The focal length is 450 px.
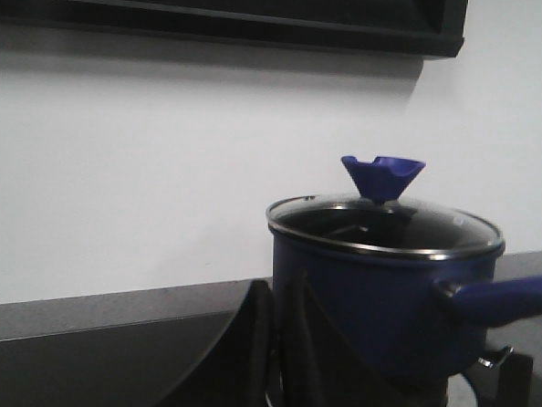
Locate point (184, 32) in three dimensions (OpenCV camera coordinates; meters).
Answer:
(-0.090, -0.179, 0.464)

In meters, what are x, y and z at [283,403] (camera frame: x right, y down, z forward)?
(0.002, 0.038, 0.087)

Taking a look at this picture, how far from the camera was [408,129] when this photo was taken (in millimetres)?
638

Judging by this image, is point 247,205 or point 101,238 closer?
point 101,238

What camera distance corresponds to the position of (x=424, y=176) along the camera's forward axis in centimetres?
66.2

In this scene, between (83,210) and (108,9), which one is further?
(83,210)

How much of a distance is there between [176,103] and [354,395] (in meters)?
0.511

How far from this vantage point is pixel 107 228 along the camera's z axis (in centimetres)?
53.8

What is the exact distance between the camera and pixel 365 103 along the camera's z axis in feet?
2.008

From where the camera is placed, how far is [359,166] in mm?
314

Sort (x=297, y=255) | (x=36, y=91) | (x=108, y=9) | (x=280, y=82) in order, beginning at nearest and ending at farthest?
(x=297, y=255), (x=108, y=9), (x=36, y=91), (x=280, y=82)

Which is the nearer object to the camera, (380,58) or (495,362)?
(495,362)

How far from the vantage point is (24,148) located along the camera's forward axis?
19.44 inches

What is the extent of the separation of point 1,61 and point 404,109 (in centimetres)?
50.0

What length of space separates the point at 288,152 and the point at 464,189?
11.58 inches

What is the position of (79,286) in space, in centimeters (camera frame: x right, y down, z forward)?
(-22.5, 9.8, 54.1)

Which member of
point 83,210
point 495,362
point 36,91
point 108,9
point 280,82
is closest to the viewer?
point 495,362

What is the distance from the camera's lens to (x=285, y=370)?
0.084 m

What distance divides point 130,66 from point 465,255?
1.370 ft

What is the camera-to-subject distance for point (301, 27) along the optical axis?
49.6 centimetres

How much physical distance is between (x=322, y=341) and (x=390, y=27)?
0.552 m

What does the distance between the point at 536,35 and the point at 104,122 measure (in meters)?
0.636

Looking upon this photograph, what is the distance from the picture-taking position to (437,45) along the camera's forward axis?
556 millimetres
